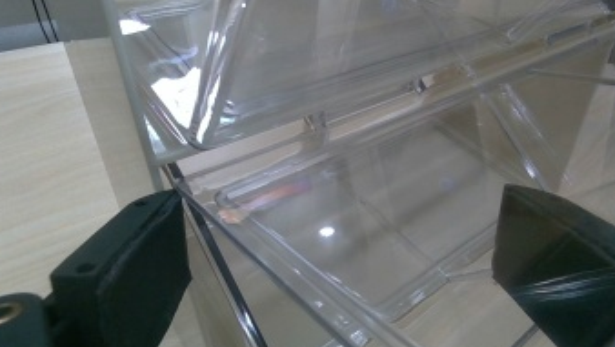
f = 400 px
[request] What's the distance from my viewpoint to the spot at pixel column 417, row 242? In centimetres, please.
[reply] Depth: 24.6 cm.
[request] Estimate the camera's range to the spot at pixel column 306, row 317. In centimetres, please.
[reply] Close to 20.0 cm.
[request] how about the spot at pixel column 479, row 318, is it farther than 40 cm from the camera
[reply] no
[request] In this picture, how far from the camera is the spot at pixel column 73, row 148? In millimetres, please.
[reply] Somewhere near 273 mm.
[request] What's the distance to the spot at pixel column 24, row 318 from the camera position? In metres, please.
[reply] The depth is 0.058 m.
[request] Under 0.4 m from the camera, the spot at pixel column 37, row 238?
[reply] yes
